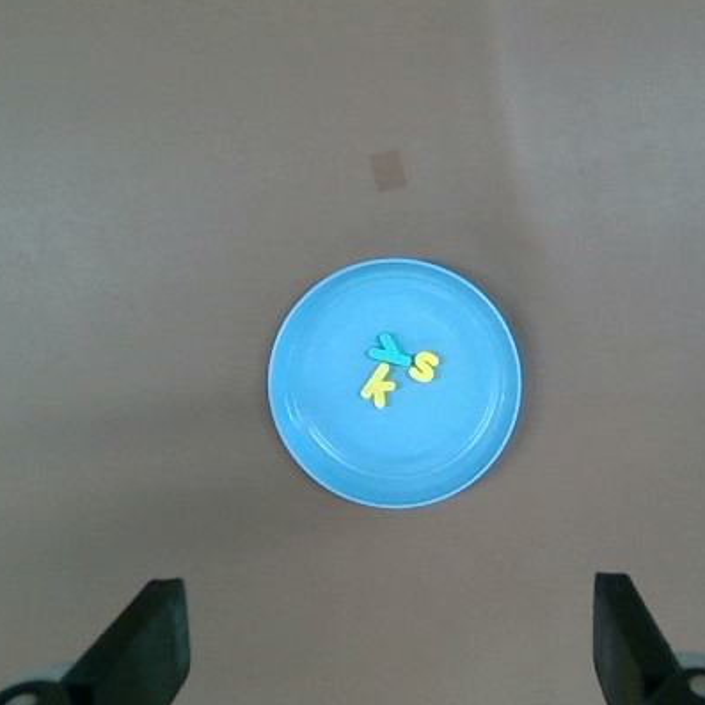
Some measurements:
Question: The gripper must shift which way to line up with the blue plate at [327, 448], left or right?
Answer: left

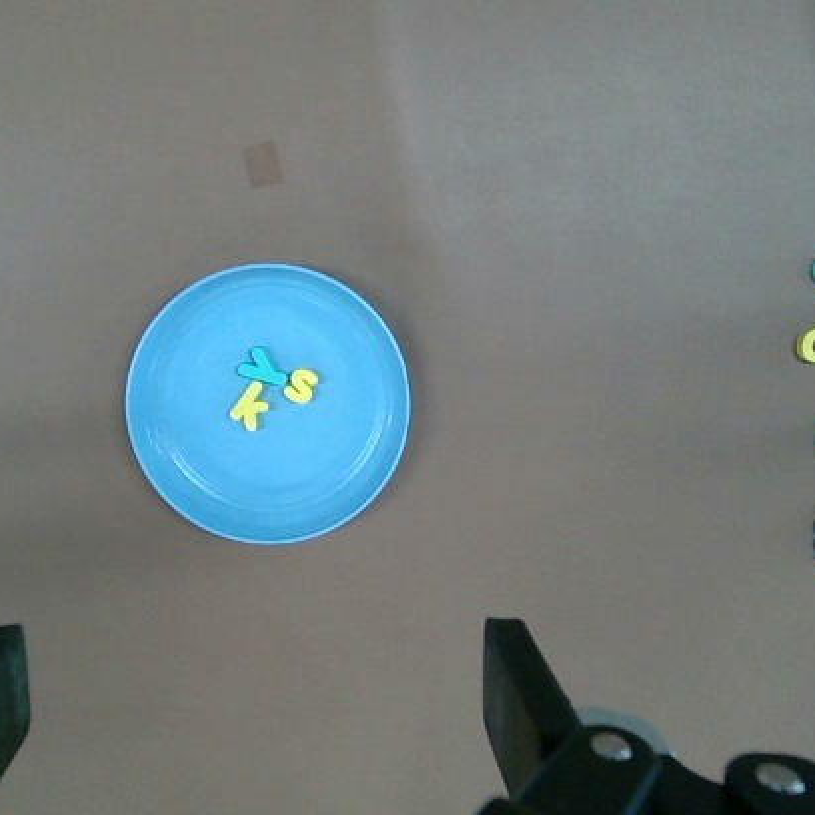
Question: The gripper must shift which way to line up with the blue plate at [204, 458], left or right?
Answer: left

